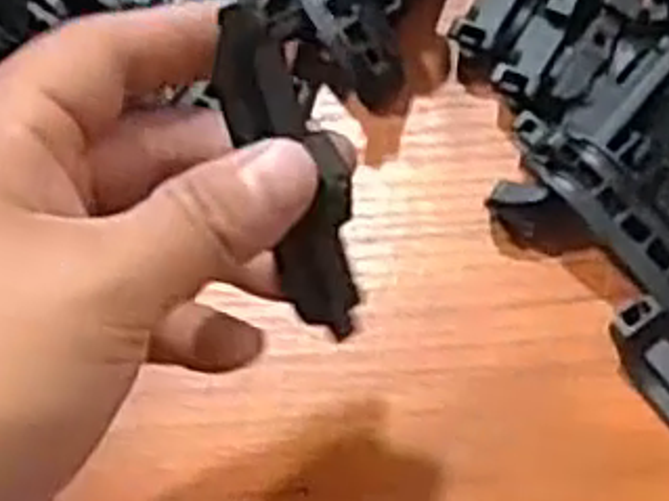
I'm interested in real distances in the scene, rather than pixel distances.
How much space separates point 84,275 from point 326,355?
133mm

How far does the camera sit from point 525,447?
0.326m

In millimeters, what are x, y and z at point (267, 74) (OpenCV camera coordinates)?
(-13, -35, 253)

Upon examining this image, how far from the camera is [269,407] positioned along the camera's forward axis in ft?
1.115

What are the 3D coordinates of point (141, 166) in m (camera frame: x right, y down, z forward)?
(-0.039, -0.017, 0.263)

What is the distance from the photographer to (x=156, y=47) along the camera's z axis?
0.851 feet

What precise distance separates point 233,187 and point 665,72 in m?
0.157

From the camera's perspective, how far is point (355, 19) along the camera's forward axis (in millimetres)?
365

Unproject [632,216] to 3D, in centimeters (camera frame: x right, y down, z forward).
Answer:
(7.9, -0.9, 33.1)

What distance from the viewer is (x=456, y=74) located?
37.7 centimetres

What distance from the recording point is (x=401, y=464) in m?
0.329

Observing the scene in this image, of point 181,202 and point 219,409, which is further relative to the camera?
point 219,409

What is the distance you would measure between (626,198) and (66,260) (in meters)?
0.167

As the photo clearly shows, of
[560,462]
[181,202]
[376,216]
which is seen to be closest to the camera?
[181,202]

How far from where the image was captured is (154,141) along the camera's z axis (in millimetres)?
265

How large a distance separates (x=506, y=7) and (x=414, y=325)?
0.341ft

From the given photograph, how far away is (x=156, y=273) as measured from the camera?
0.231 meters

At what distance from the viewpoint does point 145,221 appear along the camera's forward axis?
0.763 feet

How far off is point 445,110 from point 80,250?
0.175 meters

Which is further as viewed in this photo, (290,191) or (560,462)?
(560,462)

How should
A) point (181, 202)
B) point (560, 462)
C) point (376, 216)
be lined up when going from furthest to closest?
point (376, 216) > point (560, 462) > point (181, 202)

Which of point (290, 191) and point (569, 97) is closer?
point (290, 191)

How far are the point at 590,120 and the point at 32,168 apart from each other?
168 millimetres
